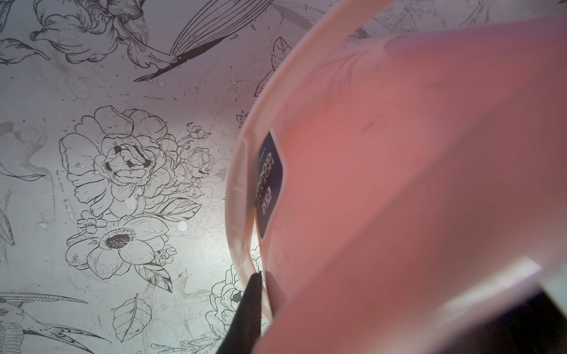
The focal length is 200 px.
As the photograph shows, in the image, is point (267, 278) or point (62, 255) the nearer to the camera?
point (267, 278)

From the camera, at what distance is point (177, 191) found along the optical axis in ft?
0.720

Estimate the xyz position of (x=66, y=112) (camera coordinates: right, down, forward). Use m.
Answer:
(-0.195, -0.054, 0.186)

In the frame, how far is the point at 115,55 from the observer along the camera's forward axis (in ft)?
0.615

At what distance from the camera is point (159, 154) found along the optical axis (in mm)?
210

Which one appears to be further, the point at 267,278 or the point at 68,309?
the point at 68,309

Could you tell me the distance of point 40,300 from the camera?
20.6 centimetres

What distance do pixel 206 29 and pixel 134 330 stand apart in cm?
32.6

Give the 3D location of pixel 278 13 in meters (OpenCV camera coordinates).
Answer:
(0.005, -0.162, 0.215)

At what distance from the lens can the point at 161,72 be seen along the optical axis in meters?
0.198

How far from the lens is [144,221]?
0.217 metres

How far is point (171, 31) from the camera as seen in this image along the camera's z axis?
19.5 cm

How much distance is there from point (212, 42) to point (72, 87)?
0.136 metres

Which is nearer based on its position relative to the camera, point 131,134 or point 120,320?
point 131,134

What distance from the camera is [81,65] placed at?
0.600ft

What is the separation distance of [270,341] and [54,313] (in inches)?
11.43

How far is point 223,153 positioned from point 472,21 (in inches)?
15.00

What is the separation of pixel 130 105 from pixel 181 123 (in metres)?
0.048

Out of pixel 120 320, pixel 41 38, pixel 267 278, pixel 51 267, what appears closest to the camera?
pixel 267 278

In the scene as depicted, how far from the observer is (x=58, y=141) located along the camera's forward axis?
0.188 metres

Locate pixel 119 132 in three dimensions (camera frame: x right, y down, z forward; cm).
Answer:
(-15.4, -3.9, 19.8)

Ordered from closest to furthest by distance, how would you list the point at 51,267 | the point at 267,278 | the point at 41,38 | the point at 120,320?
the point at 267,278, the point at 41,38, the point at 51,267, the point at 120,320

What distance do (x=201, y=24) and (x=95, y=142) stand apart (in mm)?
152
